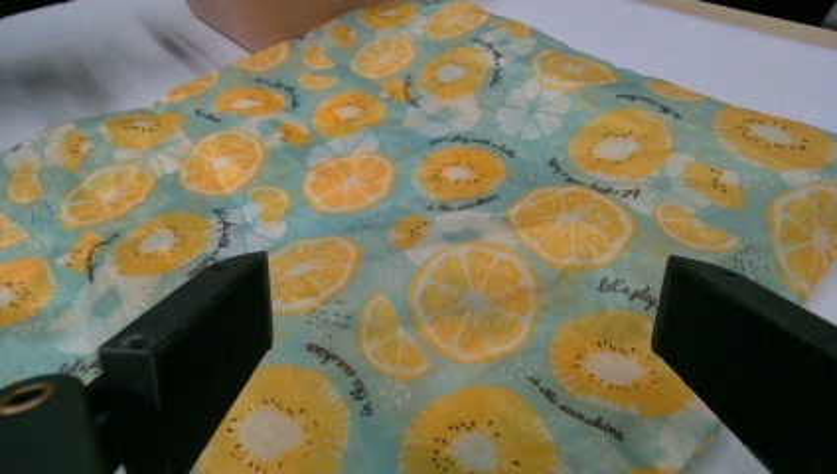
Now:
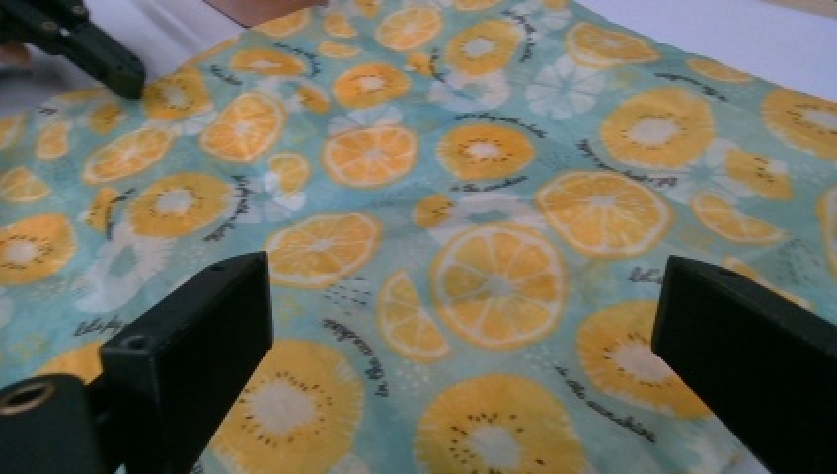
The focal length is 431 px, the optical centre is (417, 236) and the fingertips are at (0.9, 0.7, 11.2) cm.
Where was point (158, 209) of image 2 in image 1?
[142, 249]
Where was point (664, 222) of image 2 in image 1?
[628, 233]
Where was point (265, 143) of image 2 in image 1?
[245, 176]
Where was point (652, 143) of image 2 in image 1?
[616, 158]
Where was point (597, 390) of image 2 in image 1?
[568, 395]
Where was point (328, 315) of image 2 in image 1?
[311, 339]
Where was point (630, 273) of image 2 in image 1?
[598, 283]
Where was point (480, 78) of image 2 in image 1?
[452, 101]
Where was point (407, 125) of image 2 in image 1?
[384, 152]
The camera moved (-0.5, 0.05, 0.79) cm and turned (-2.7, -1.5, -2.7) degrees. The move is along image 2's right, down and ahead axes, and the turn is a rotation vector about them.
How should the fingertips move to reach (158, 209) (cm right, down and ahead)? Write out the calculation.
Same point in image 1: (142, 249)
Lens distortion: small
With the camera's turn undone = (142, 249) rotated by (2.7, 1.5, 2.7) degrees = (158, 216)
Parallax in y = 216 - 209 = 7 px, too small to triangulate
Estimated depth ≈ 20.9 cm
Right of the camera = (x - centre x) × depth / focal length = (158 - 417) × 20.9 / 431 = -12.6 cm
Down from the camera = (y - centre y) × depth / focal length = (209 - 236) × 20.9 / 431 = -1.3 cm
Offset = (right, down, depth) - fingertips = (-12.6, -1.3, 20.9) - (0.9, 0.7, 11.2) = (-13.5, -2.0, 9.7) cm
Is that point where the fingertips would close? no
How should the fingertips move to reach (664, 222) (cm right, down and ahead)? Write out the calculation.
Same point in image 1: (628, 233)
Lens distortion: small
With the camera's turn undone = (628, 233) rotated by (2.7, 1.5, 2.7) degrees = (643, 223)
Parallax in x = 643 - 664 = -21 px
Pixels from centre = 643 - 417 = 226 px
Depth = (focal length × move right - pixels from centre × move ahead) / parallax = (431 × (-0.5) - 226 × 0.79) / (-21) = (-215.5 - 178.54) / (-21) = -394.04 / (-21) = 18.8 cm
Right of the camera = (x - centre x) × depth / focal length = (664 - 417) × 18.8 / 431 = 10.8 cm
Down from the camera = (y - centre y) × depth / focal length = (222 - 236) × 18.8 / 431 = -0.6 cm
Offset = (right, down, depth) - fingertips = (10.8, -0.6, 18.8) - (0.9, 0.7, 11.2) = (9.9, -1.3, 7.6) cm
Is that point where the fingertips would close? no
